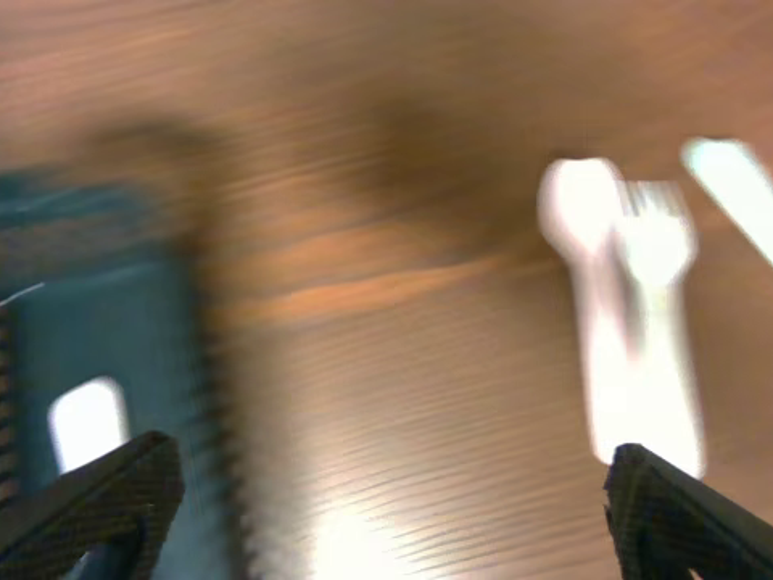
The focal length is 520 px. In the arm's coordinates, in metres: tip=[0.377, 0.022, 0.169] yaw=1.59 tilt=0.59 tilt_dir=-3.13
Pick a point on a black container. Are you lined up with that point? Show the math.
Black container: pixel (24, 306)
Where the gripper would land: (389, 410)
Gap right in the picture ≈ -0.192 m
Gap up in the picture ≈ 0.053 m
Picture right, in the arm's axes = (cos(yaw), sin(yaw)) = (cos(1.59), sin(1.59)) = (-0.019, 1.000)
Picture up, in the arm's axes = (-sin(yaw), cos(yaw)) = (-1.000, -0.019)
Move = gap right × picture right + gap up × picture up = -0.192 × (-0.019, 1.000) + 0.053 × (-1.000, -0.019) = (-0.049, -0.193) m
New position = tip + move = (0.377, 0.022) + (-0.049, -0.193) = (0.328, -0.171) m
Distance to move = √((-0.049)² + (-0.193)²) = 0.199 m
Lined up (within 0.02 m)? 0.199 ≥ 0.02, so no
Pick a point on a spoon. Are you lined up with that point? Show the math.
Spoon: pixel (583, 226)
Where the gripper would land: (389, 410)
Gap right in the picture ≈ 0.105 m
Gap up in the picture ≈ 0.099 m
Picture right, in the arm's axes = (cos(yaw), sin(yaw)) = (cos(1.59), sin(1.59)) = (-0.019, 1.000)
Picture up, in the arm's axes = (-sin(yaw), cos(yaw)) = (-1.000, -0.019)
Move = gap right × picture right + gap up × picture up = 0.105 × (-0.019, 1.000) + 0.099 × (-1.000, -0.019) = (-0.101, 0.103) m
New position = tip + move = (0.377, 0.022) + (-0.101, 0.103) = (0.276, 0.125) m
Distance to move = √((-0.101)² + 0.103²) = 0.144 m
Lined up (within 0.02 m)? 0.144 ≥ 0.02, so no
